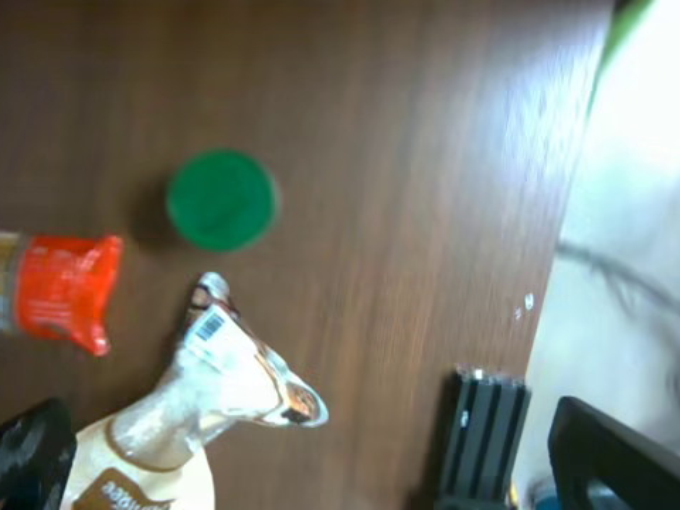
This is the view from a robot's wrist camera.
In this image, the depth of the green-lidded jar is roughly 29.5 cm.
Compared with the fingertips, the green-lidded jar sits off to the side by 6.2 cm to the left.
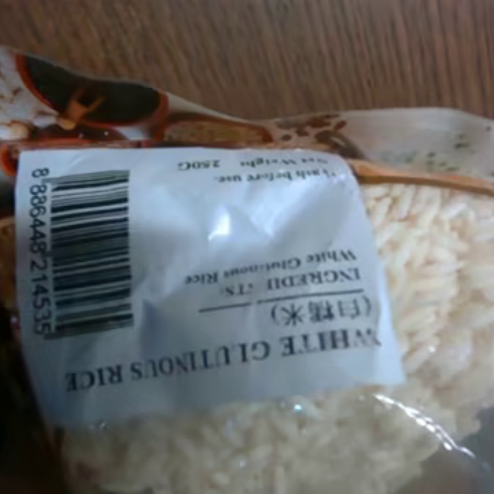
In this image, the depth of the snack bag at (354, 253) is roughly 6.3 cm.
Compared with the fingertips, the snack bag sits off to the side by 1.7 cm to the right.
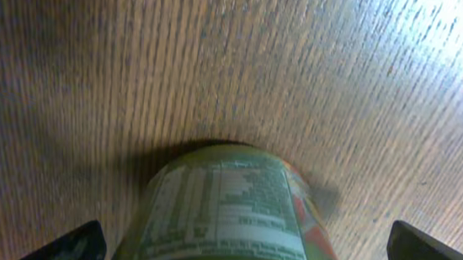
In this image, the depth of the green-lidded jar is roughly 5.8 cm.
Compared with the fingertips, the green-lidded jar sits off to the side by 0.4 cm to the left.
